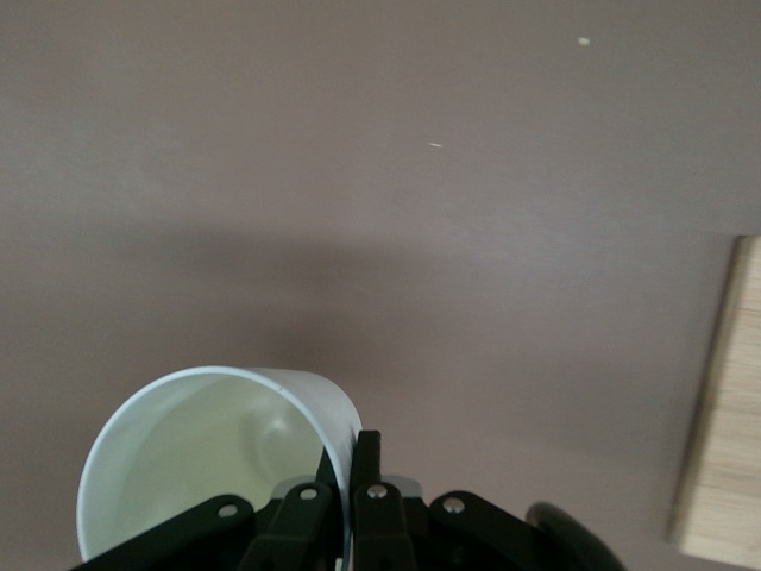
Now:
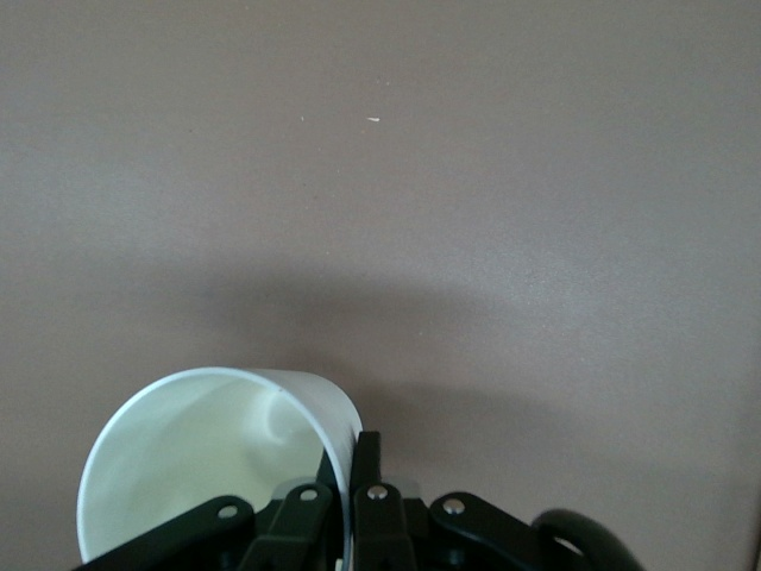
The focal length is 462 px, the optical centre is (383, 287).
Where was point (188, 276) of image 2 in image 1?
[309, 270]
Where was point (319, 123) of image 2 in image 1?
[399, 153]
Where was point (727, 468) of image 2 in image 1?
[684, 372]
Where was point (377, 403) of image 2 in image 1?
[454, 349]
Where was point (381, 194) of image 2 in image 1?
[448, 204]
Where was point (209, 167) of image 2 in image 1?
[318, 189]
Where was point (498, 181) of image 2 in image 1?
[531, 190]
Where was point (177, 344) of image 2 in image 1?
[306, 319]
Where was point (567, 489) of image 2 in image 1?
[584, 394]
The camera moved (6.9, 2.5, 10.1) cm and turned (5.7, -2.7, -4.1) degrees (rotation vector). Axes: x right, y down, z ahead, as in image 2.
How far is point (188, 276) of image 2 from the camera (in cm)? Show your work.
In image 1: (309, 270)
Lens distortion: small
With the camera's turn undone = (309, 270) rotated by (-5.7, 2.7, 4.1) degrees = (331, 311)
Shift in x = 331 − 188 = 143 px
Pixels from centre = 331 − 383 = -52 px
Depth = (focal length × move right − pixels from centre × move ahead) / shift = (462 × 6.9 − (-52) × 10.1) / 143 = (3187.8 − (-525.2)) / 143 = 3713 / 143 = 26.0 cm
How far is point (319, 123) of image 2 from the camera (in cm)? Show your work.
In image 1: (399, 153)
Lens distortion: small
With the camera's turn undone = (399, 153) rotated by (-5.7, 2.7, 4.1) degrees = (428, 203)
Shift in x = 428 − 319 = 109 px
Pixels from centre = 428 − 383 = 45 px
Depth = (focal length × move right − pixels from centre × move ahead) / shift = (462 × 6.9 − 45 × 10.1) / 109 = (3187.8 − 454.5) / 109 = 2733.3 / 109 = 25.1 cm
